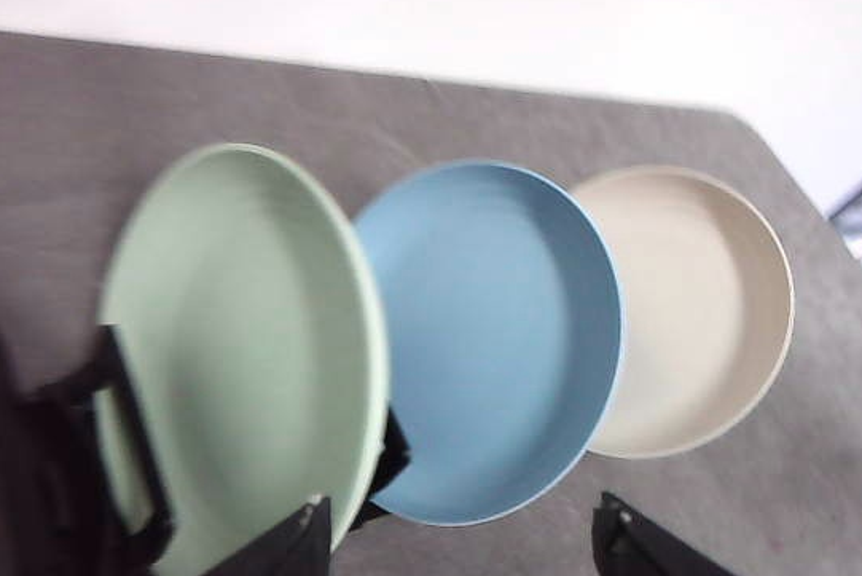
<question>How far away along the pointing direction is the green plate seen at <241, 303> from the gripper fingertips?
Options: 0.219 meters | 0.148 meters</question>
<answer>0.219 meters</answer>
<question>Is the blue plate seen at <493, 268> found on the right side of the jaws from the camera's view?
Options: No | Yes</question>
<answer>Yes</answer>
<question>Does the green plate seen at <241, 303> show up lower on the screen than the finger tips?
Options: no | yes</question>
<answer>no</answer>
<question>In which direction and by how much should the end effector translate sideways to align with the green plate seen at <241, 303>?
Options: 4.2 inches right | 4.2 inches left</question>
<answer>4.2 inches left</answer>
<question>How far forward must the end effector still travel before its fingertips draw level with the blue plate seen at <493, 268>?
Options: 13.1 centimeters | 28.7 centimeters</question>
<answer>28.7 centimeters</answer>
